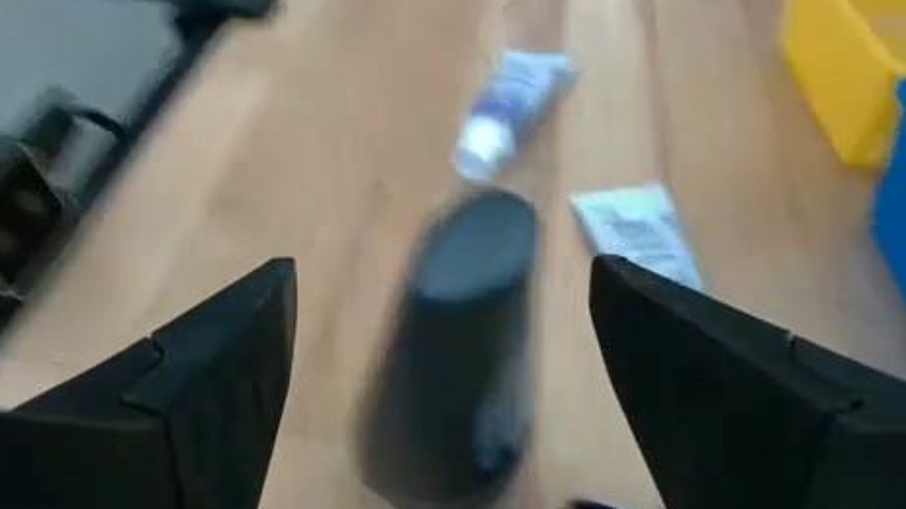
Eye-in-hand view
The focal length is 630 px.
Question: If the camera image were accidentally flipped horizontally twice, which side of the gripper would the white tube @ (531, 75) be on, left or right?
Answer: Right.

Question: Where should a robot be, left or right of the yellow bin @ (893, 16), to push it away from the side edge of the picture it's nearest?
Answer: Right.

